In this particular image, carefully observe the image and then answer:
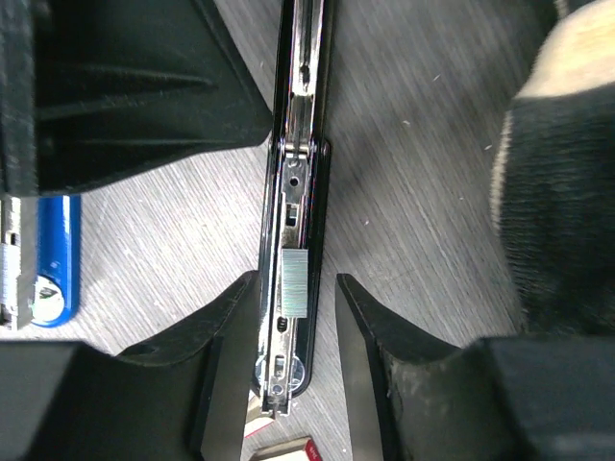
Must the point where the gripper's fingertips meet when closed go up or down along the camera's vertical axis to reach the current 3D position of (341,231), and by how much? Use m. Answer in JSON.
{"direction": "up", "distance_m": 0.019}

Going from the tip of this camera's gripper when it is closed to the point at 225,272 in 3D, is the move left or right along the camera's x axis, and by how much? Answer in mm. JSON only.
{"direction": "left", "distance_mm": 42}

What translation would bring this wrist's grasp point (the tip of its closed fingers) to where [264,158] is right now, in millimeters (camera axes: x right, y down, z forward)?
(-18, -58, 48)

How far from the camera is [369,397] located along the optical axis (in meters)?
0.08

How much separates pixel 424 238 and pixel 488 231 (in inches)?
1.31

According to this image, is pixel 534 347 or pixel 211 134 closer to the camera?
pixel 534 347

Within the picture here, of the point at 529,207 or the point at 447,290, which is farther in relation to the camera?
the point at 447,290

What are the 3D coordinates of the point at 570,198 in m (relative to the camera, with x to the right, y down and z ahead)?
(0.067, -0.009, 0.093)

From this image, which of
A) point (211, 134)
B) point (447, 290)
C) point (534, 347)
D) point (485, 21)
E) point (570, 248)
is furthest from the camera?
point (447, 290)

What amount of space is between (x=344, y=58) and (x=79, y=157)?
0.441 feet

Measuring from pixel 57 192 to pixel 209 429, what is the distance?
0.07 meters

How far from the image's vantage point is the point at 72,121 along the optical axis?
92 mm

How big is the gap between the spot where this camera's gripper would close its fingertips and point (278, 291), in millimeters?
41

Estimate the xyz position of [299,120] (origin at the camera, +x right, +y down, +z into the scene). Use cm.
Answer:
(-0.1, -5.1, 16.8)

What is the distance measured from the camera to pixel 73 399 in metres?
0.04

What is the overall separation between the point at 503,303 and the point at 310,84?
0.15 metres

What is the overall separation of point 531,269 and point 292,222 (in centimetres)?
10.2

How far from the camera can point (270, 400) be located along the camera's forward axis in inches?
7.91

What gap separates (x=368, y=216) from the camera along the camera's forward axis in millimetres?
201

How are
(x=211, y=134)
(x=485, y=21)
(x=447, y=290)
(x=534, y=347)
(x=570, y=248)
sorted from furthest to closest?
(x=447, y=290) > (x=485, y=21) > (x=211, y=134) > (x=570, y=248) > (x=534, y=347)

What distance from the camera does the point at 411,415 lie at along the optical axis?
57 mm

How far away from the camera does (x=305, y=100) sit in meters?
0.17

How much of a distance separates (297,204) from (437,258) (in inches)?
3.33

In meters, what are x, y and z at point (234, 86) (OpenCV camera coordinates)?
(-0.020, -0.044, 0.111)

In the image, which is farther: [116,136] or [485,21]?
[485,21]

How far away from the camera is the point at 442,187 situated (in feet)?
0.64

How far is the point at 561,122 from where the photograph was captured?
94 millimetres
